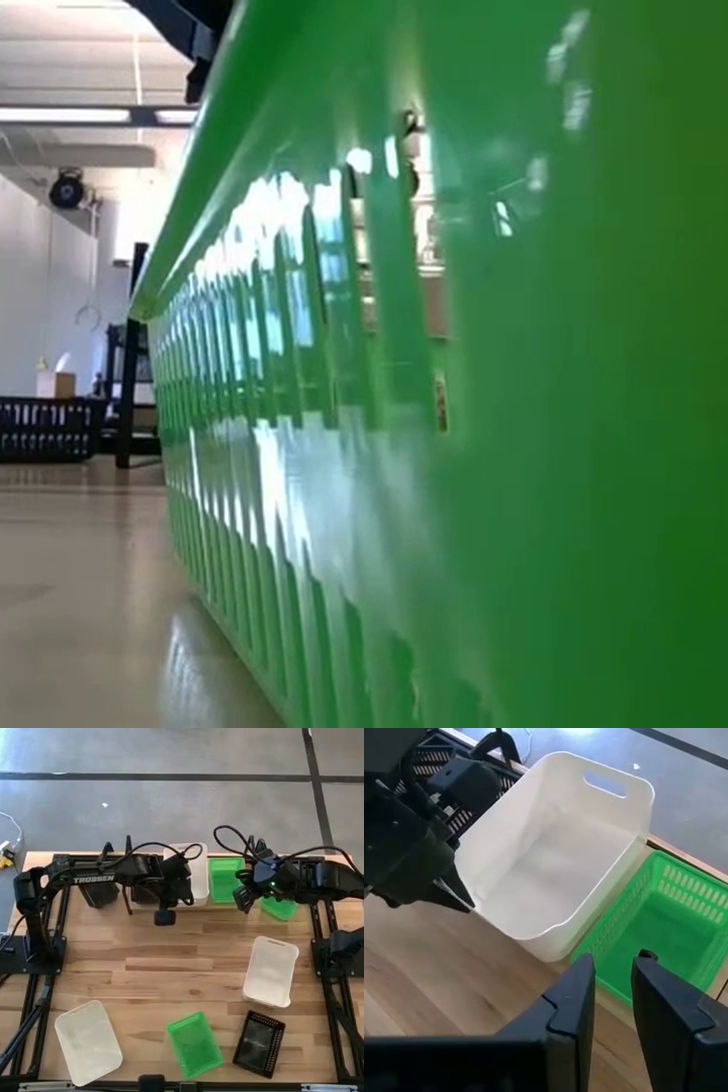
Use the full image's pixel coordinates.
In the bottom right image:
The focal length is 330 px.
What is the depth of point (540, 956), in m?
0.366
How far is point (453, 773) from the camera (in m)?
0.243
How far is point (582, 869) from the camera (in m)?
0.430
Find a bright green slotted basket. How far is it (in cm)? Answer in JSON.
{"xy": [678, 925], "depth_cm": 39.2}
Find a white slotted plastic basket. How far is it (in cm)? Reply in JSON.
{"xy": [558, 860], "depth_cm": 44.2}
